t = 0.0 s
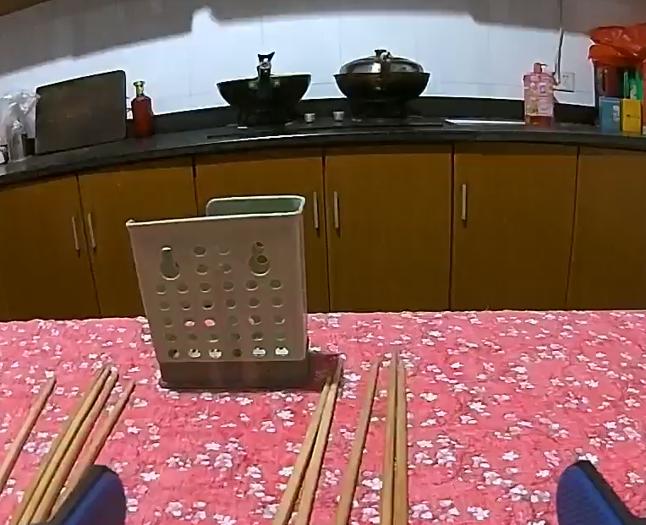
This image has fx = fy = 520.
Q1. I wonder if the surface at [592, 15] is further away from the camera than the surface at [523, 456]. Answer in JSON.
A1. {"answer": true}

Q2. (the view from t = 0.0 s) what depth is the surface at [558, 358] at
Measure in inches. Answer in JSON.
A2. {"answer_in": 17.1}

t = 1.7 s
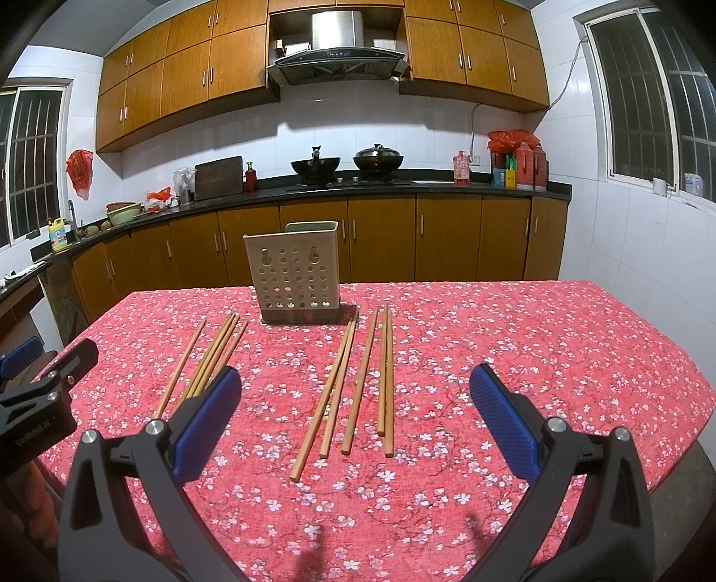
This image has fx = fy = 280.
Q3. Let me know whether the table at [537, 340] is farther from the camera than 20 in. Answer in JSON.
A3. {"answer": false}

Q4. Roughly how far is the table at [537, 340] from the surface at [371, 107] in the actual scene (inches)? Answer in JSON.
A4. {"answer_in": 77.4}

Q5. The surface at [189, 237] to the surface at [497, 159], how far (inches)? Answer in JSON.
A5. {"answer_in": 88.3}

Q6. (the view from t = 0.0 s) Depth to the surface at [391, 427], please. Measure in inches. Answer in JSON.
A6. {"answer_in": 13.6}

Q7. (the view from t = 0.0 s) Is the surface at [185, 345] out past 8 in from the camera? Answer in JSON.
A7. {"answer": true}

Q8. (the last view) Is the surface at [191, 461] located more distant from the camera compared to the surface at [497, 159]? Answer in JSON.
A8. {"answer": false}

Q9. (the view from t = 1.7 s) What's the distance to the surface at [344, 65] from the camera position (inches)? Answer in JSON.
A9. {"answer_in": 51.0}

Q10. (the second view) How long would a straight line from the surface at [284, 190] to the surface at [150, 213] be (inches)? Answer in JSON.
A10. {"answer_in": 46.4}

